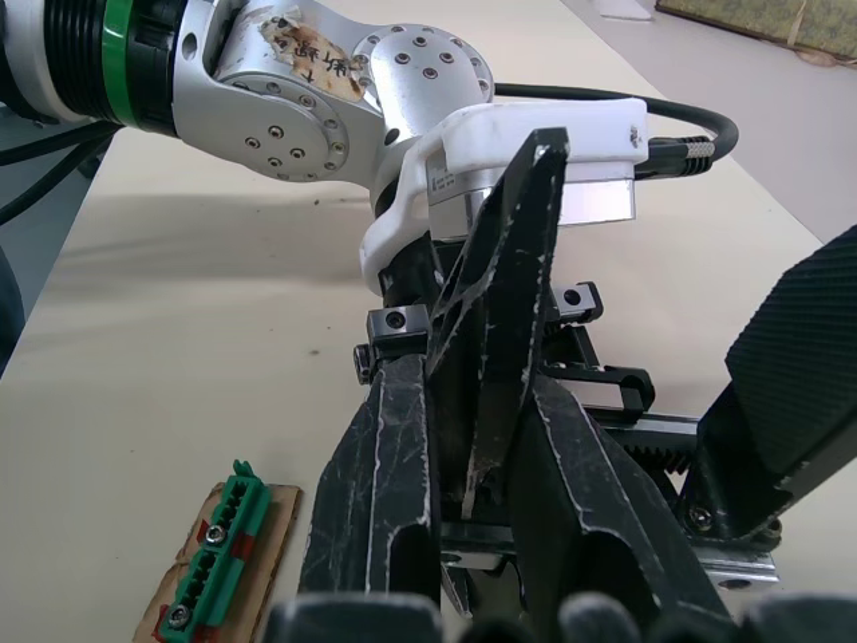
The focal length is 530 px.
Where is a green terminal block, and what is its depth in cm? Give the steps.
Location: (209, 583)
Endpoints: (199, 549), (243, 570)
Size in the image = √((243 − 199)² + (570 − 549)²) = 49 px
Actual size ≈ 1.3 cm
Depth = focal length × actual size / size in the image = 530 × 1.3 / 49 = 14.1 cm
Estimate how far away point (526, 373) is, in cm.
7.1
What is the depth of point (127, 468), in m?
0.17
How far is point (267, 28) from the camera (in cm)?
17.5
